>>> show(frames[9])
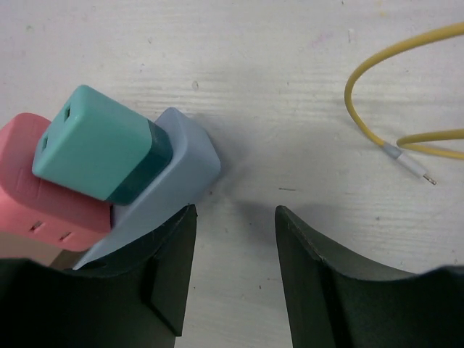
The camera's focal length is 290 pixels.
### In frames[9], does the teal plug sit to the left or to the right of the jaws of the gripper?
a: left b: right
a

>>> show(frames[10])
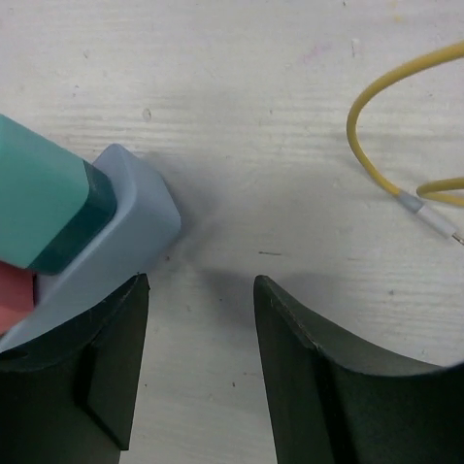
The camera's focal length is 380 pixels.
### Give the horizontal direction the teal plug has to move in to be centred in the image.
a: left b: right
b

